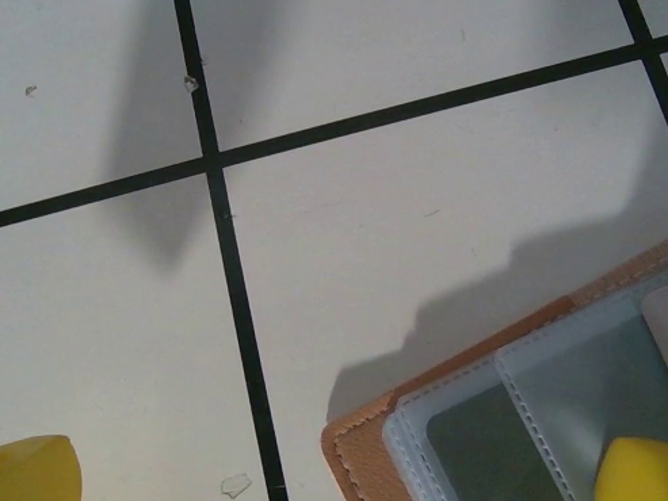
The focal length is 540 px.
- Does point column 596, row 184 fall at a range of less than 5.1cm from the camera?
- no
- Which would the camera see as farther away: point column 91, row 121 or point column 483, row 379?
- point column 91, row 121
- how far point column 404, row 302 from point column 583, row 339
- about 3cm
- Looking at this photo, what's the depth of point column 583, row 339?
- about 10cm
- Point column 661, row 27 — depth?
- about 12cm
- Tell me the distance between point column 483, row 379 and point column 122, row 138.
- about 10cm
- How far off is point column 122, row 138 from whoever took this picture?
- about 13cm
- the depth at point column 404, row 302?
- about 11cm
